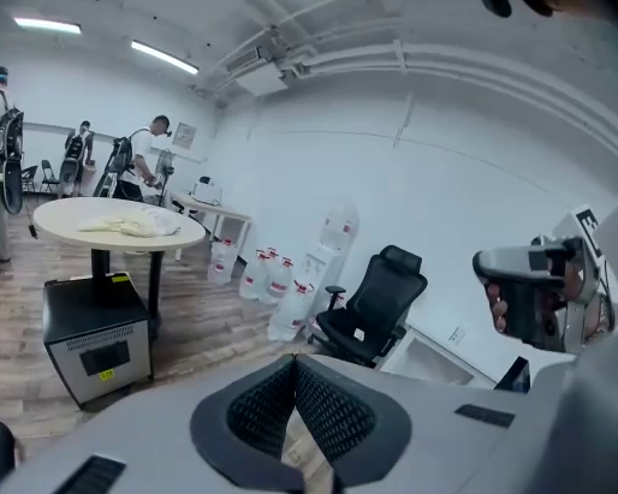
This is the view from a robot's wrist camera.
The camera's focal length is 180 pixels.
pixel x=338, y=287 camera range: 155 centimeters.
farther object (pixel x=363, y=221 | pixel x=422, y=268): Pixel x=363, y=221.
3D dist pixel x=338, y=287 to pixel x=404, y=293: 58 centimeters.
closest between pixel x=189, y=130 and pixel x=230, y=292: Pixel x=230, y=292.
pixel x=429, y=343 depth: 85 centimeters.
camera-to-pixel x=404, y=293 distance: 144 centimeters.
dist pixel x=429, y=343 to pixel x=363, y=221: 141 centimeters.
